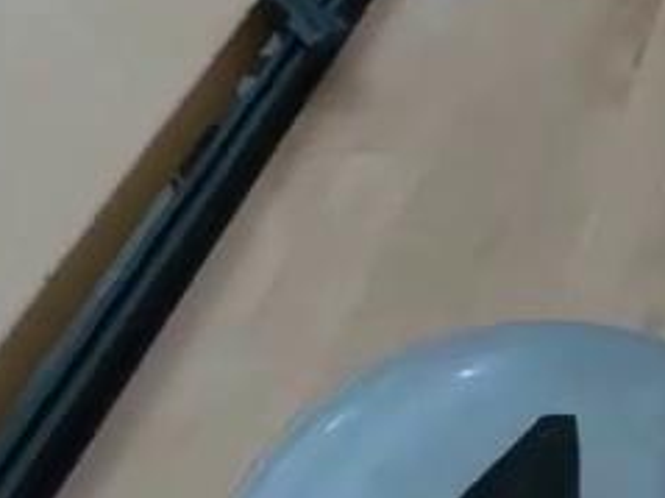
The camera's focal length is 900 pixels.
1. Can you see whether the spot at pixel (x=95, y=427) or the spot at pixel (x=76, y=140) is farther from the camera?
the spot at pixel (x=76, y=140)
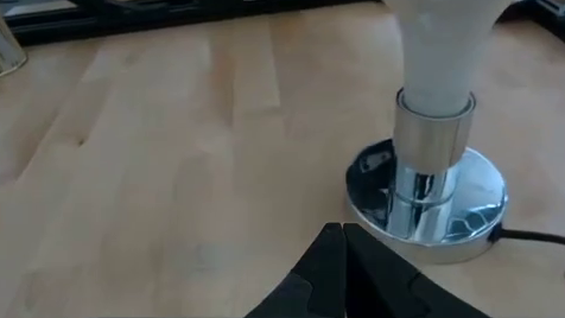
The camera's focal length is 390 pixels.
2. Can you see whether the spot at pixel (x=551, y=256) or the spot at pixel (x=7, y=48) is farther from the camera?
the spot at pixel (x=7, y=48)
